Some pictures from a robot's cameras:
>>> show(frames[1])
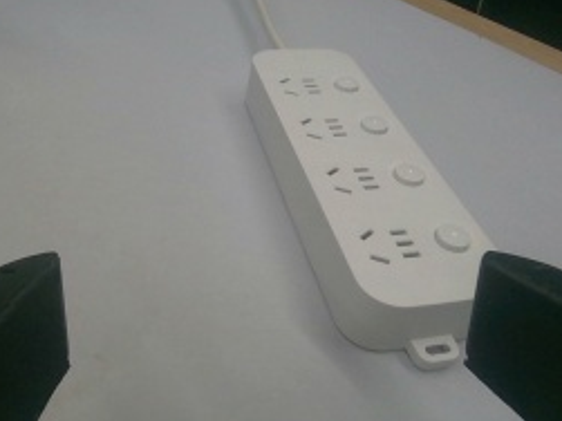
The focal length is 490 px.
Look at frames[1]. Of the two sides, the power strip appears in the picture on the right.
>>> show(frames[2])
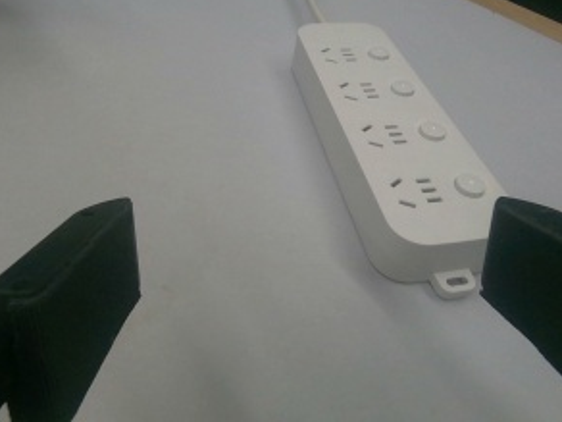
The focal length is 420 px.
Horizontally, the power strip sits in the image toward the right.
